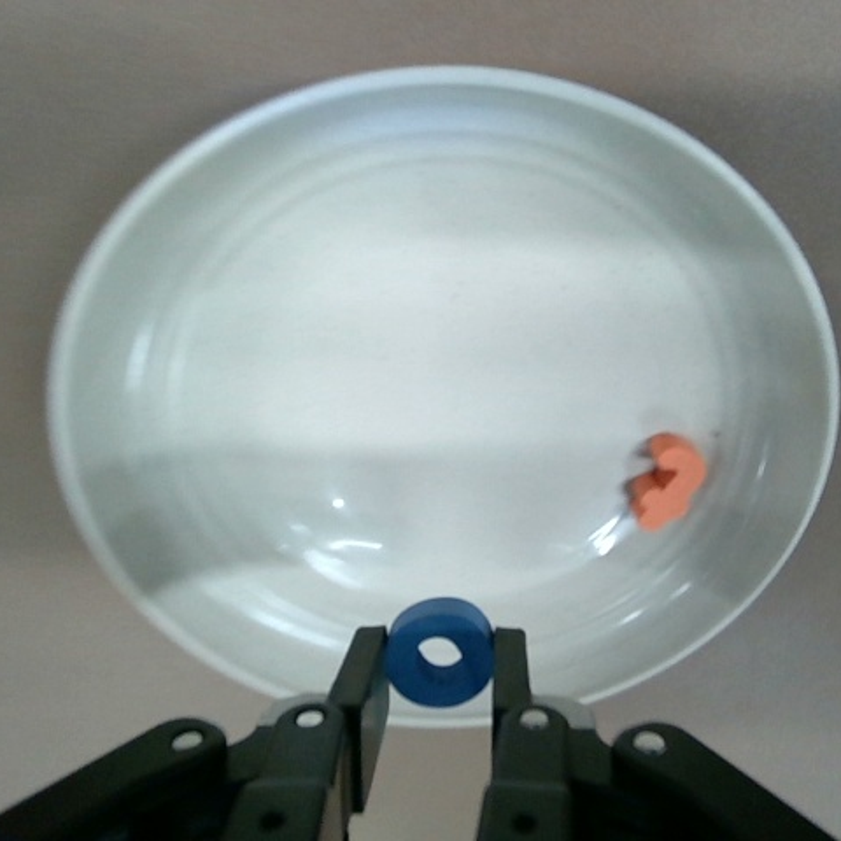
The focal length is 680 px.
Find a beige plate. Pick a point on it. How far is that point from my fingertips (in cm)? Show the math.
Where the fingertips would meet: pixel (443, 670), depth ~ 16.4 cm
Beige plate: pixel (451, 333), depth ~ 18.1 cm
Ahead = object depth - fingertip depth = 18.1 - 16.4 = 1.7 cm
Right of the fingertips ~ 0.1 cm
Down from the fingertips ~ -8.4 cm
Total distance = sqrt(ahead**2 + right**2 + down**2) = sqrt(1.7**2 + 0.1**2 + (-8.4)**2) = 8.6 cm
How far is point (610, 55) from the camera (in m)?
0.15
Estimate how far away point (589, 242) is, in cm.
17.0
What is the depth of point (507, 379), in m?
0.19
